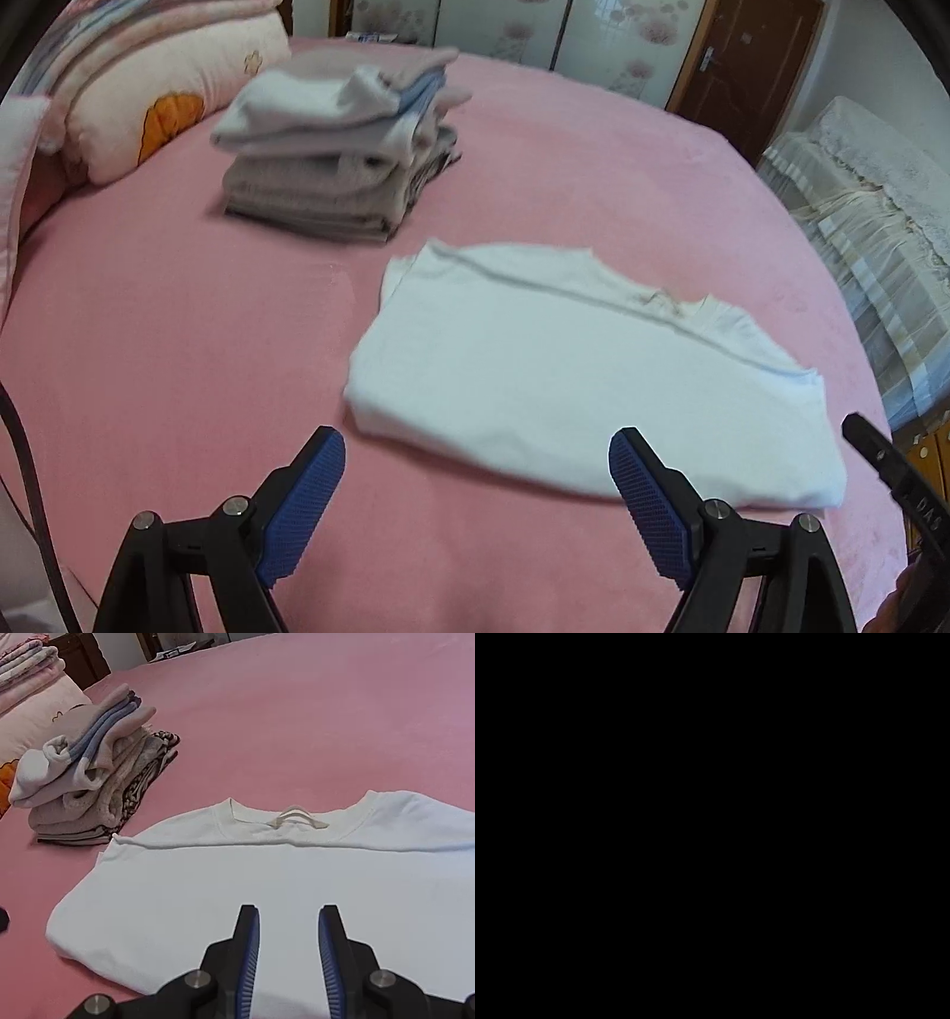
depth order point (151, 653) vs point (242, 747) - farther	point (151, 653)
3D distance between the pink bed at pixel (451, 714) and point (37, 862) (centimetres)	74.3
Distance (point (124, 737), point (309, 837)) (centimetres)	35.7
